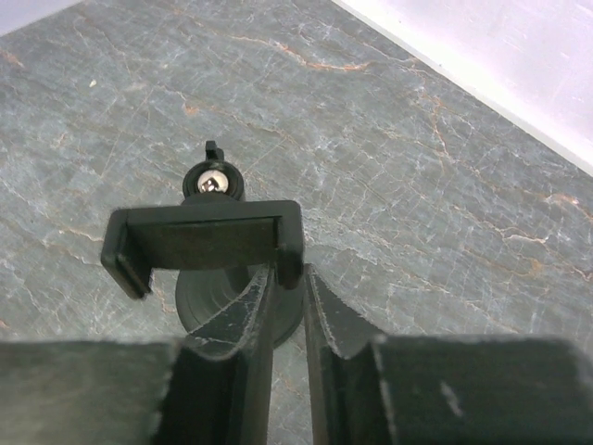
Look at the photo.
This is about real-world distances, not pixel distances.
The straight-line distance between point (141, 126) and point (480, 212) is 0.367 m.
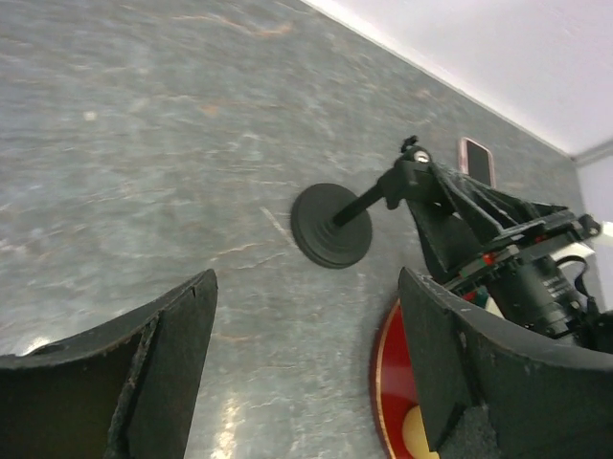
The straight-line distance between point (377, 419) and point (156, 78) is 0.468 m.
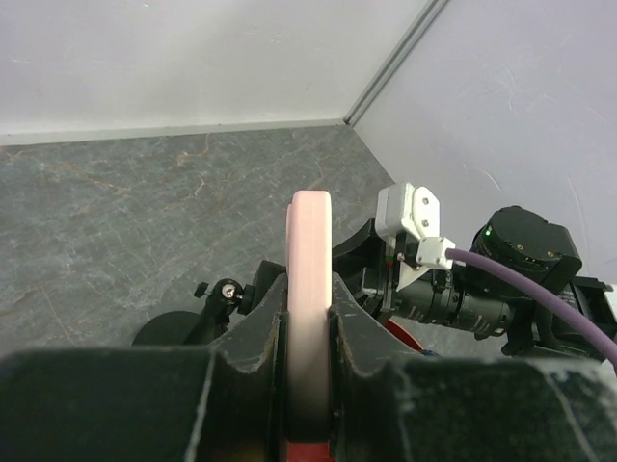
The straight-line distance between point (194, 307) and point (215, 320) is 0.184 m.
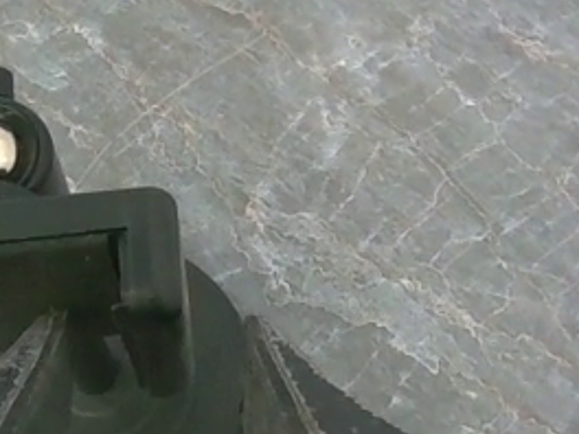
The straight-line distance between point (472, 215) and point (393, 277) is 0.042 m.
